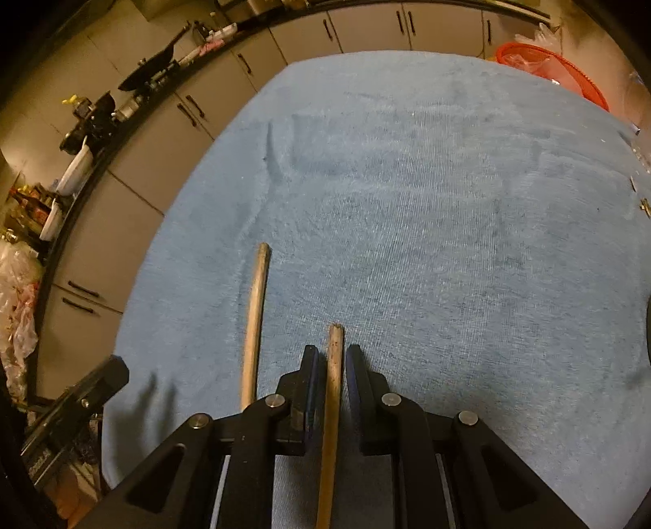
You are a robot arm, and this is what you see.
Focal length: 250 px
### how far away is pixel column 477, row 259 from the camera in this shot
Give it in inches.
5 in

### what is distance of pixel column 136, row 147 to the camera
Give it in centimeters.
53 cm

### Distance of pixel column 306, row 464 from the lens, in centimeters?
10 cm

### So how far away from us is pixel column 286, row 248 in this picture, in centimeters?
15 cm

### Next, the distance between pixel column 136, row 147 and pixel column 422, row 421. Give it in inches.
37 in

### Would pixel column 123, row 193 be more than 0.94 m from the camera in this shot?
Nope

